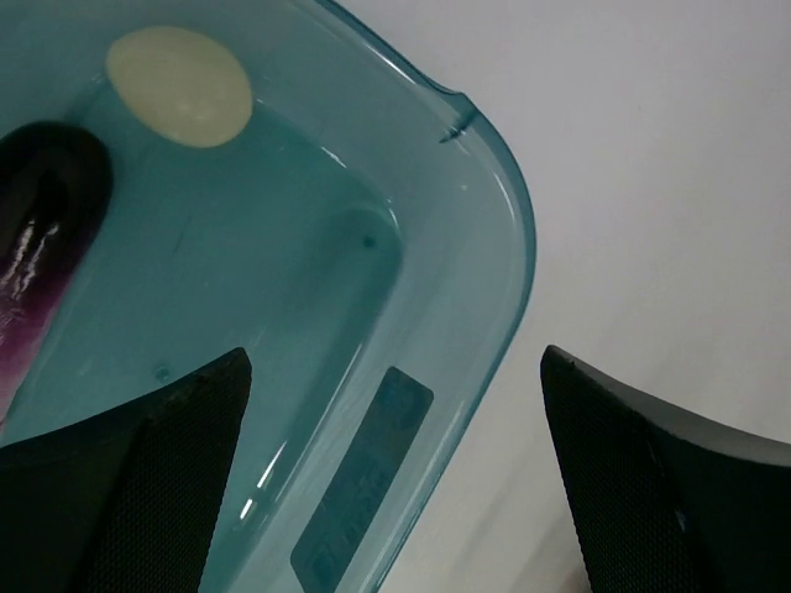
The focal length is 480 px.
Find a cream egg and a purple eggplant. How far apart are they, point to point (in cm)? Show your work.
Cream egg: at (179, 87), depth ≈ 20.9 cm
Purple eggplant: at (37, 234), depth ≈ 19.5 cm
Gap in the image plane ≈ 8.4 cm
Depth gap = 20.9 − 19.5 = 1.4 cm
Straight-line distance = √(gap in the image plane² + depth gap²) = √(8.4² + 1.4²) = 8.5 cm
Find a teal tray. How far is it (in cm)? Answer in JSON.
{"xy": [507, 210], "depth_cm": 32.4}
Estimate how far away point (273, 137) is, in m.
0.262
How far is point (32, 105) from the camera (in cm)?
22.0
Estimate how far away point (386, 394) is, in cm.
28.2
